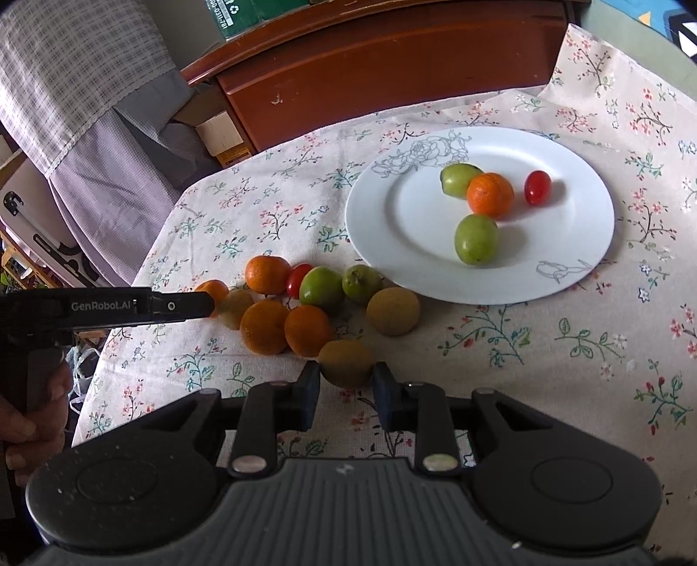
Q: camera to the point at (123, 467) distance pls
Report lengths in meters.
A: The depth is 0.046 meters.
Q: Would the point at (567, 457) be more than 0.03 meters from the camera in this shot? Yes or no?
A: yes
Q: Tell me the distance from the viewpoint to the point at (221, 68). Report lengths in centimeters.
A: It's 29.4 centimeters away.
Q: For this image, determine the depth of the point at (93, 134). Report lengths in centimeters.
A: Somewhere near 39.9 centimeters.
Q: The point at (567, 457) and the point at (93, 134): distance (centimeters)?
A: Roughly 68.8 centimeters in a straight line.
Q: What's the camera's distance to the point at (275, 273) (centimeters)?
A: Somewhere near 22.0 centimeters.
